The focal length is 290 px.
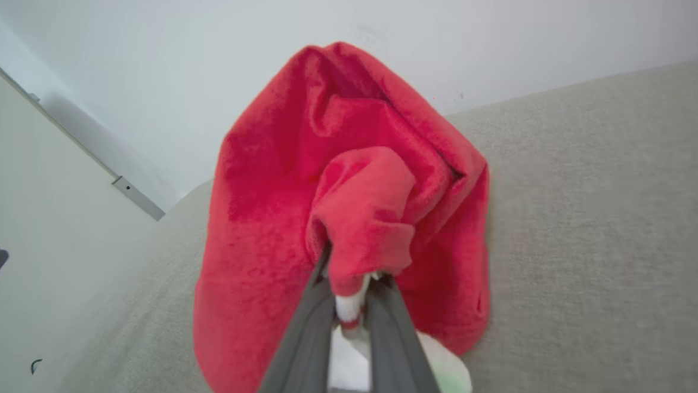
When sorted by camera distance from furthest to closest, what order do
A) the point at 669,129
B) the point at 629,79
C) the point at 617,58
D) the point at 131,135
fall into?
the point at 131,135, the point at 617,58, the point at 629,79, the point at 669,129

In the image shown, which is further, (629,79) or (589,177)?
(629,79)

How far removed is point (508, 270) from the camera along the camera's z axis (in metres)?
0.16

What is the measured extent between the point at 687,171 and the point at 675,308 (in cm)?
8.7

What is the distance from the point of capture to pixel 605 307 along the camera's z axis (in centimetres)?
12.5

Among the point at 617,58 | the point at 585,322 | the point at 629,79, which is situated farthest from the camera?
the point at 617,58

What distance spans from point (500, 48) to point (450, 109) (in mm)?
128

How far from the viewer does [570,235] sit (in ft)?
0.52

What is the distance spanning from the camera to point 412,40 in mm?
536

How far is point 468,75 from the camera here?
1.767 feet

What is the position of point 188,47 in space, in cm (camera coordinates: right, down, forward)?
(-37.8, -35.1, 72.8)

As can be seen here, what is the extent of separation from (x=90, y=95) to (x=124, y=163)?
294 mm

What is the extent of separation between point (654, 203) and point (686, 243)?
2.8 cm

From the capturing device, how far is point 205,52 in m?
0.72

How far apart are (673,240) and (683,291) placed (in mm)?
28

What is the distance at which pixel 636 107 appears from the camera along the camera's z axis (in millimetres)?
202

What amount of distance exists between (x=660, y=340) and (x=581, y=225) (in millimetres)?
67

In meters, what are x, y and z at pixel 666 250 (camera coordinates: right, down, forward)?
(0.150, 0.025, 0.128)

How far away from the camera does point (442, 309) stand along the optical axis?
0.15 meters

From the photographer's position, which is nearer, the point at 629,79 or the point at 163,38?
the point at 629,79

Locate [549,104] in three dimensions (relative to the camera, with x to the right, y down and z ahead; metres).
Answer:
(0.177, -0.082, 0.259)

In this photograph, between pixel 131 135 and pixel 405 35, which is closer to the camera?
pixel 405 35

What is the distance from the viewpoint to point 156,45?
2.488 feet
